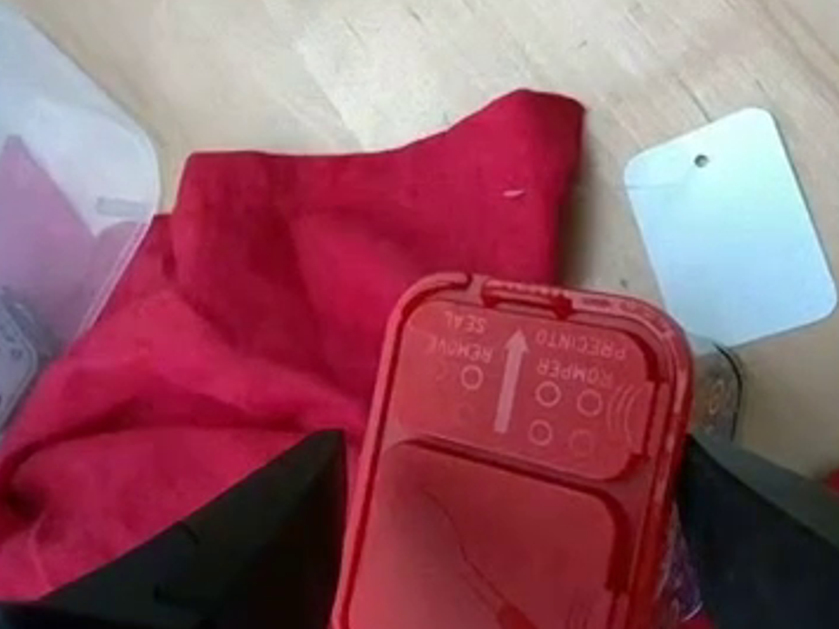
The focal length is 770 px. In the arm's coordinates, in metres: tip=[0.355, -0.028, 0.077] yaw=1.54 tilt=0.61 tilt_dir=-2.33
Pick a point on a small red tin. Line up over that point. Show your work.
Small red tin: at (517, 502)
Spot straight below the gripper: (494, 468)
Error right in the image ≈ 0.004 m
Error up in the image ≈ -0.004 m
Image right, in the arm's axes = (cos(yaw), sin(yaw)) = (cos(1.54), sin(1.54)) = (0.031, 1.000)
Image up, in the arm's axes = (-sin(yaw), cos(yaw)) = (-1.000, 0.031)
Move = error right × image right + error up × image up = 0.004 × (0.031, 1.000) + (-0.004) × (-1.000, 0.031) = (0.004, 0.004) m
Goal = tip + move = (0.355, -0.028) + (0.004, 0.004) = (0.359, -0.024) m
Length of the move = √(0.004² + 0.004²) = 0.006 m
Lined up before moving (within 0.02 m)? 0.006 < 0.02, so yes
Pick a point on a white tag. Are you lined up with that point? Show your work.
White tag: at (729, 222)
Spot straight below the gripper: (494, 468)
Error right in the image ≈ 0.024 m
Error up in the image ≈ 0.048 m
Image right, in the arm's axes = (cos(yaw), sin(yaw)) = (cos(1.54), sin(1.54)) = (0.031, 1.000)
Image up, in the arm's axes = (-sin(yaw), cos(yaw)) = (-1.000, 0.031)
Move = error right × image right + error up × image up = 0.024 × (0.031, 1.000) + 0.048 × (-1.000, 0.031) = (-0.047, 0.025) m
Goal = tip + move = (0.355, -0.028) + (-0.047, 0.025) = (0.308, -0.003) m
Length of the move = √((-0.047)² + 0.025²) = 0.053 m
Lined up (within 0.02 m)? 0.053 ≥ 0.02, so no
